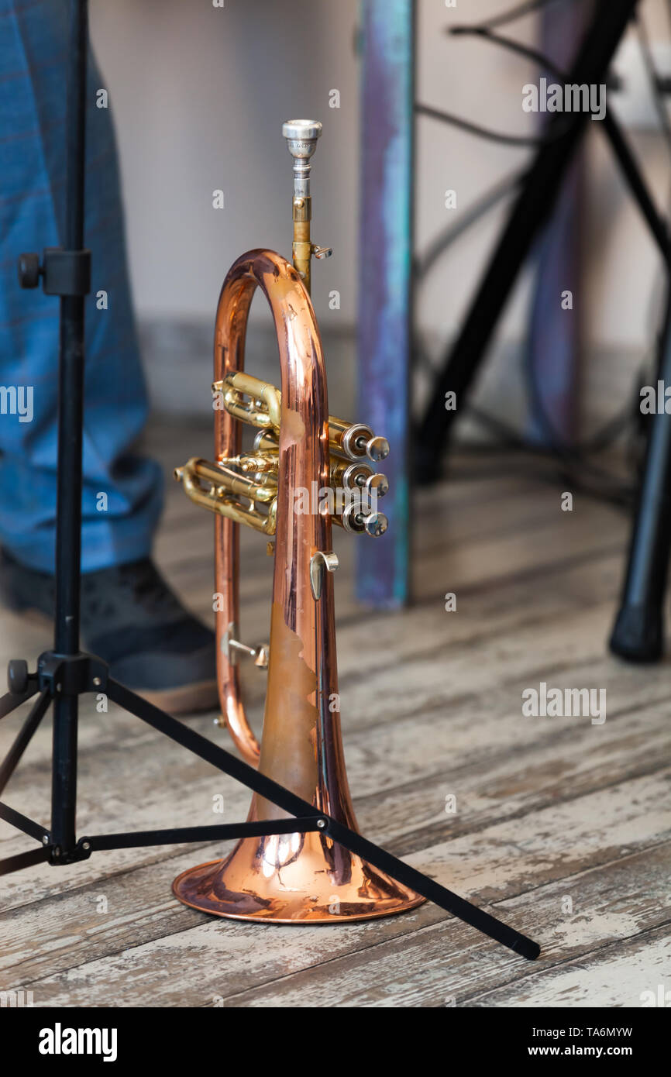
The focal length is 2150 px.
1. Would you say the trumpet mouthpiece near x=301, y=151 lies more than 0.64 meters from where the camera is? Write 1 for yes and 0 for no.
1
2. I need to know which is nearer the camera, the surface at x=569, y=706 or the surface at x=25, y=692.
surface at x=25, y=692
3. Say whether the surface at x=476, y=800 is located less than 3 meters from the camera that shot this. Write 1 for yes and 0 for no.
1
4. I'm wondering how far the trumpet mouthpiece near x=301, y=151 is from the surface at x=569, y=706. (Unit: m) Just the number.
0.72
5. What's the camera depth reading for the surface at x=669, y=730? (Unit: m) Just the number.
1.93
